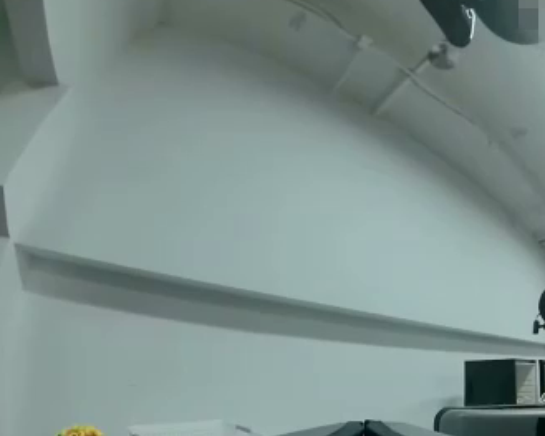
[request] Seen from the camera, which is farther off, point (511, 153) or point (156, 411)?
[reply] Point (511, 153)
[request] In this picture, how far from the camera is point (520, 350)?
[reply] Around 1.45 m
[request] how far away is point (292, 227) from the camera in this shot
[reply] Around 1.23 m
[request] Find the depth of point (501, 85).
[reply] Around 1.42 m
[request] please estimate depth for point (270, 239)
[reply] Around 1.17 m
[request] From this vantage point, how far off is point (383, 403)?
[reply] Around 1.02 m
